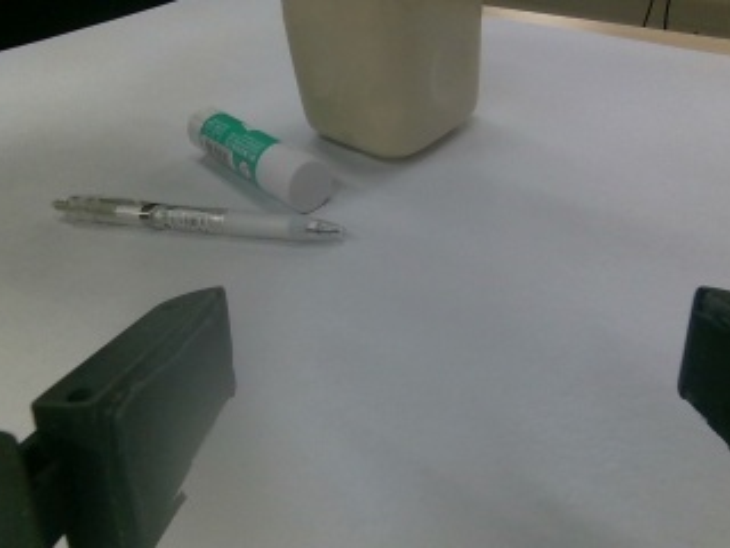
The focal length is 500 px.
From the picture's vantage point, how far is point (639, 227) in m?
0.199

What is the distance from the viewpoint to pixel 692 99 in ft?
0.907

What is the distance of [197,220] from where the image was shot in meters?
0.228

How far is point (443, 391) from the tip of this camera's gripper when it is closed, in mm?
53

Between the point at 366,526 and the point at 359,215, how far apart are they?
0.446 ft

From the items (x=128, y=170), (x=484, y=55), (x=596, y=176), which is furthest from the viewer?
(x=484, y=55)

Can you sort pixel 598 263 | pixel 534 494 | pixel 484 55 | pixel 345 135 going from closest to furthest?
pixel 534 494 < pixel 598 263 < pixel 345 135 < pixel 484 55

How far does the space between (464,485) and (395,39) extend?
178mm

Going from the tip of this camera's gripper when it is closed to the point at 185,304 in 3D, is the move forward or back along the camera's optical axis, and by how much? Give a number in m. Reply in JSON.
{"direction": "back", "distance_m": 0.027}

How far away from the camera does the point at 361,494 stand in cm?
13.4

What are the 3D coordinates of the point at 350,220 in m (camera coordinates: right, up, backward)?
(-0.006, 0.024, -0.227)

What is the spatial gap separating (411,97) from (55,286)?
0.175m

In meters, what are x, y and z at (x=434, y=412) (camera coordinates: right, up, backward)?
(0.021, -0.042, -0.149)

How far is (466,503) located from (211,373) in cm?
8.2

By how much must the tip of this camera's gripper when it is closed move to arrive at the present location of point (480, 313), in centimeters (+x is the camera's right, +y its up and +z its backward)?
(2.3, -0.8, -6.5)

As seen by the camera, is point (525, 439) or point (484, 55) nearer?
point (525, 439)

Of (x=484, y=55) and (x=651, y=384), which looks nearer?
(x=651, y=384)

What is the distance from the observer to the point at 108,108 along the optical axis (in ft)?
1.171

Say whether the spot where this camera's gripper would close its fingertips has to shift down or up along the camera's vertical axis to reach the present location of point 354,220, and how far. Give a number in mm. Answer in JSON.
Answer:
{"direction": "up", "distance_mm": 31}

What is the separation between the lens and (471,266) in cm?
19.5

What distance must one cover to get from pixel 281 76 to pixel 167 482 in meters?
0.345

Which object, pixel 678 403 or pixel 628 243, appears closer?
pixel 678 403

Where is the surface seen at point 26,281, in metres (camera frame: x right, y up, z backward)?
(-0.142, -0.003, -0.222)

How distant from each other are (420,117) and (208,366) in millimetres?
192

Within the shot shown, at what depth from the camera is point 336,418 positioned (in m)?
0.152

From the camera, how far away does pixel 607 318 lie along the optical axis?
6.54 inches

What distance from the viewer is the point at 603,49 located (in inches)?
13.62
